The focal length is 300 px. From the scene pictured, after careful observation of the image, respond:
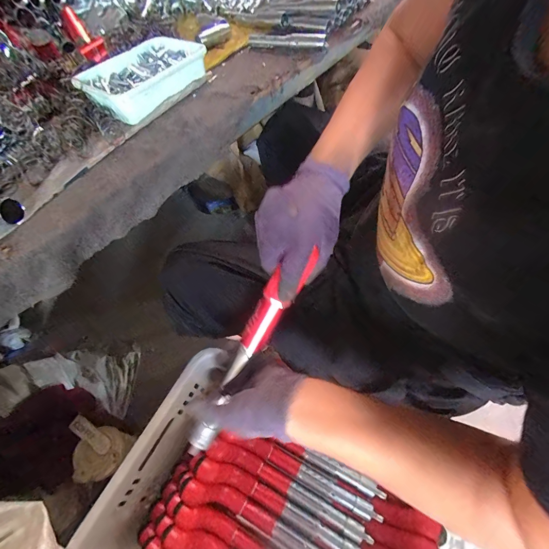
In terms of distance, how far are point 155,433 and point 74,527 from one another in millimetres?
349

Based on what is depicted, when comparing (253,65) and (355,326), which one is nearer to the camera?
(355,326)

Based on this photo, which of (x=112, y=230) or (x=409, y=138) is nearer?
(x=409, y=138)

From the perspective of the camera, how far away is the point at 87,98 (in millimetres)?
419

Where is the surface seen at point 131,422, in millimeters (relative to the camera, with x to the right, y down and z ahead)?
(-351, 364, 733)

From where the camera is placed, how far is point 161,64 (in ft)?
1.556

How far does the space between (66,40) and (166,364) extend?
0.732 m

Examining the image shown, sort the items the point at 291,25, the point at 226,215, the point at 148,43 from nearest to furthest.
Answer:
the point at 148,43 < the point at 291,25 < the point at 226,215

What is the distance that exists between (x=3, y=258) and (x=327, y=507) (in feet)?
2.010

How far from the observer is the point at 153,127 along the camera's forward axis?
1.369 feet

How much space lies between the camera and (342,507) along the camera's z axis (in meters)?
0.532

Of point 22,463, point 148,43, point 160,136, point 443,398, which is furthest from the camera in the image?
point 22,463

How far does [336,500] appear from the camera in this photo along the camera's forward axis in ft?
1.765

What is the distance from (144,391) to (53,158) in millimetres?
591

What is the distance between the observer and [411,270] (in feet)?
0.678

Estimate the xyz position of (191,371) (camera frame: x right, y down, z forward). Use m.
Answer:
(-0.143, 0.168, 0.516)

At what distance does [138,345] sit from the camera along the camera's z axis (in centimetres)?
83.1

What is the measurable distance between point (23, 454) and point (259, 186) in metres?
0.917

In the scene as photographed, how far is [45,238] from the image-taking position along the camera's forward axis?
1.064ft

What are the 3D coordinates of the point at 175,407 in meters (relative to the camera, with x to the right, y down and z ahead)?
(-0.169, 0.227, 0.510)

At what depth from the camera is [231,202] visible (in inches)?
41.02

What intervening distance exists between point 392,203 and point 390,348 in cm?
21.1

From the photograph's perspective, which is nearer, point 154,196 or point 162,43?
point 154,196
